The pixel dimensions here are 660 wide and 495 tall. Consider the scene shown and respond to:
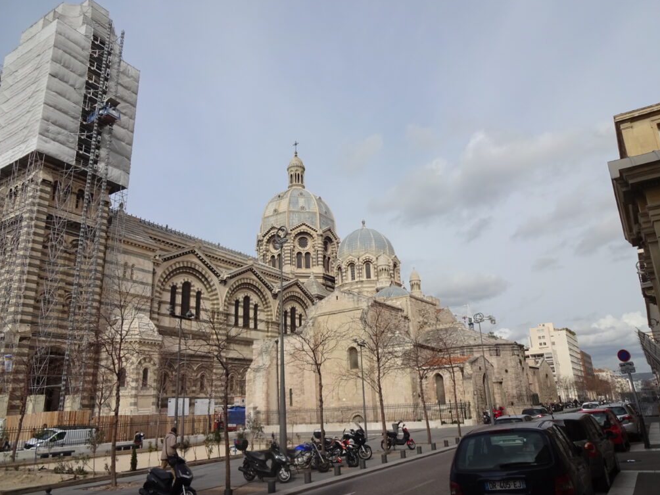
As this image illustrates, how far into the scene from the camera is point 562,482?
502 cm

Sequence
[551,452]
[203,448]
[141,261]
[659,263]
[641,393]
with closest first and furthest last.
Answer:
[551,452] < [659,263] < [203,448] < [141,261] < [641,393]

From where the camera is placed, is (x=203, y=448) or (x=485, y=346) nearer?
(x=203, y=448)

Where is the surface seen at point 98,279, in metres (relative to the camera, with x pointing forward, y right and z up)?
(29.31, -14.15, -1.93)

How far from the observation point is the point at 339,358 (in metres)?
34.3

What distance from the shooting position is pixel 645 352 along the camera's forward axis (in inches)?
1535

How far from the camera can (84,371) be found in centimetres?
2612

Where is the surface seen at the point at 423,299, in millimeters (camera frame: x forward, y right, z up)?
(47299, 9189, -5138)

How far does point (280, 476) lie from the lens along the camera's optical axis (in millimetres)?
11819

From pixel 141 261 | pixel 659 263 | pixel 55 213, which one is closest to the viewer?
pixel 659 263

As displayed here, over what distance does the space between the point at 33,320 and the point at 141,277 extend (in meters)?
8.23

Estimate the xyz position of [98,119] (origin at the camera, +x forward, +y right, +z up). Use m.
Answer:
(31.50, -15.18, 8.39)

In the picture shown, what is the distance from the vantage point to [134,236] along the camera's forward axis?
3348cm

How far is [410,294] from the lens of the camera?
4534 centimetres

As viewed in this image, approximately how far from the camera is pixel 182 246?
1597 inches

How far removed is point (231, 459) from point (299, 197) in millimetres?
47659

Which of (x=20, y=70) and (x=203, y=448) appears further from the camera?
(x=20, y=70)

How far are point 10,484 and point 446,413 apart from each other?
78.3 feet

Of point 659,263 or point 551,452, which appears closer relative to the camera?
point 551,452

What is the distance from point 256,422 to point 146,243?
1463 centimetres

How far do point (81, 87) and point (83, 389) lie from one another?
19.5 metres

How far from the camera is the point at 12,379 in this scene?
2397cm

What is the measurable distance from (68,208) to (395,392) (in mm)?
23542
